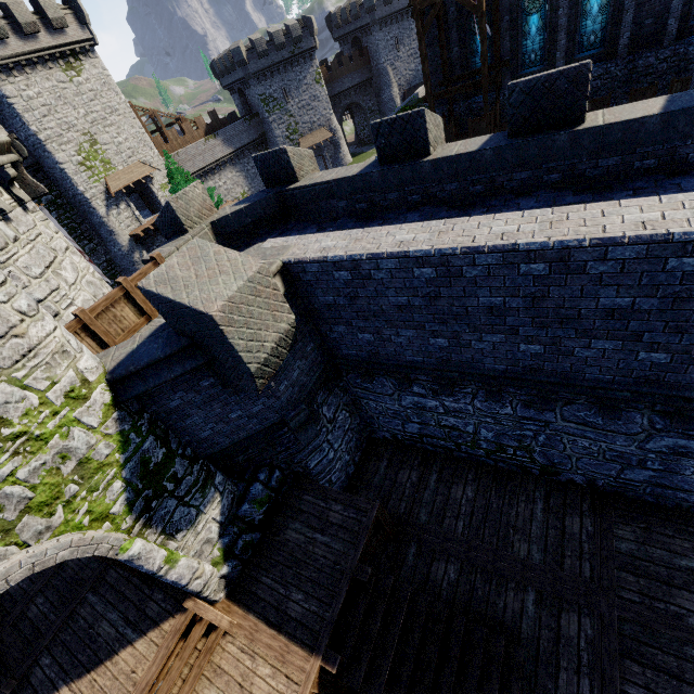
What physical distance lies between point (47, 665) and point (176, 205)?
422 inches

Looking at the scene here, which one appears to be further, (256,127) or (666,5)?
(256,127)

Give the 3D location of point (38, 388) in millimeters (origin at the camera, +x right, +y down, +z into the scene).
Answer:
(-4105, 556, 4617)

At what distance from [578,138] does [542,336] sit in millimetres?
4269

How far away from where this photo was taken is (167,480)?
6309mm

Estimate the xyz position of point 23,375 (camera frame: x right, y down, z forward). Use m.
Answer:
(-4.17, 0.37, 4.47)

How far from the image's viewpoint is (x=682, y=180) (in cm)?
610

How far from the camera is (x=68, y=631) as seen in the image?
7273mm

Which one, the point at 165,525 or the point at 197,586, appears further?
the point at 197,586

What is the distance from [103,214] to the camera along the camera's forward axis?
109 feet

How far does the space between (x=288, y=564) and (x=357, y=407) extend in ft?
14.5

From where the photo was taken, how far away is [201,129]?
1667 inches

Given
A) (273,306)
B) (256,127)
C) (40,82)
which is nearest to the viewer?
(273,306)

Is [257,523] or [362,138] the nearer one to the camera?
[257,523]

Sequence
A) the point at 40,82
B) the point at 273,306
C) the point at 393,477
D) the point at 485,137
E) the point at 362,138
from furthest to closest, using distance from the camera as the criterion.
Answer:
the point at 362,138
the point at 40,82
the point at 393,477
the point at 485,137
the point at 273,306

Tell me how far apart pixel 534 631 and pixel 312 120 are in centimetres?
5660

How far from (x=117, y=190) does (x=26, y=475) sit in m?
37.9

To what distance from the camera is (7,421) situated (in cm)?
437

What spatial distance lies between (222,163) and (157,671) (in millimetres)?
50600

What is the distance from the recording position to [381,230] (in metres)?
6.12

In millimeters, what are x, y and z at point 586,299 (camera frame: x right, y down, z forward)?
(3195, -630, 4637)

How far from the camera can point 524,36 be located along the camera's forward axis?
2102cm

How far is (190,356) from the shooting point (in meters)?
5.61
